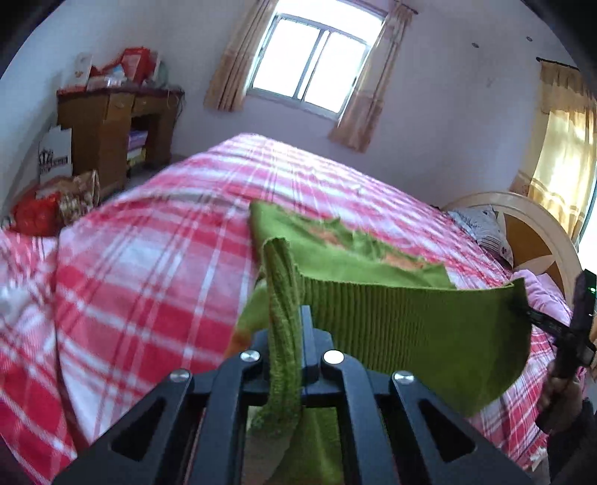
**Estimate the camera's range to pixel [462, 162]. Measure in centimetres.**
180.6 centimetres

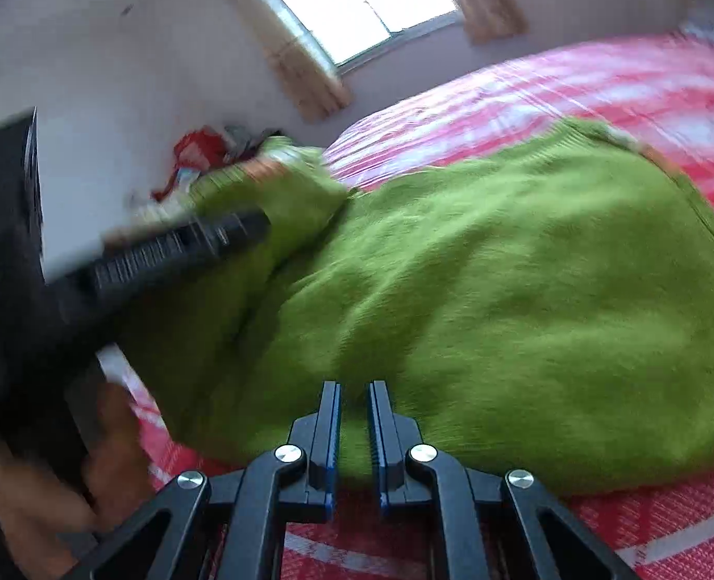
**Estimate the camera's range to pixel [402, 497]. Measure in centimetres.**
6.4 centimetres

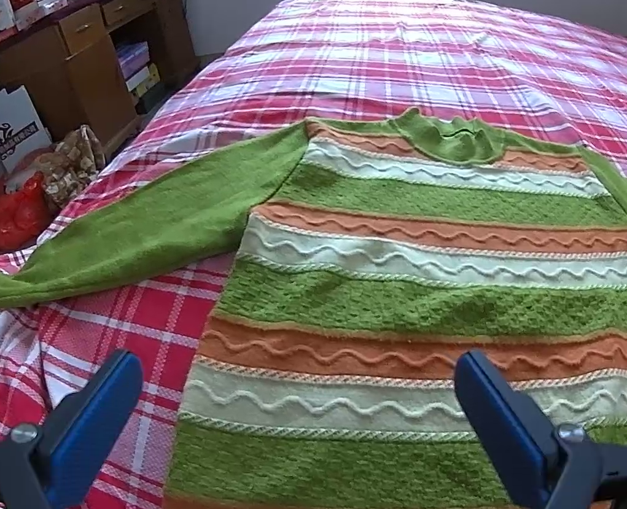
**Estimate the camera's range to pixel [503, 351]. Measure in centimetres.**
22.9 centimetres

